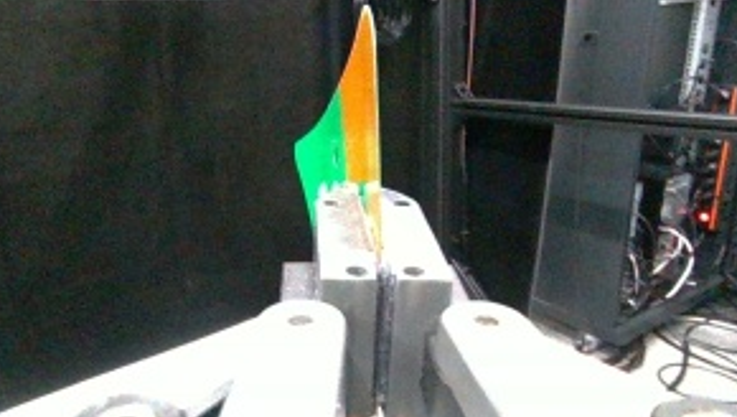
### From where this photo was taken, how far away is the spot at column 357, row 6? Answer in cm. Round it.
126 cm.

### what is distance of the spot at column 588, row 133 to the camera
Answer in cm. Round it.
I'd say 140 cm.

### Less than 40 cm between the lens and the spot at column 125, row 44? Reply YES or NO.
NO

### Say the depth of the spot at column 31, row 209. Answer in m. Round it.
I'd say 0.93 m.

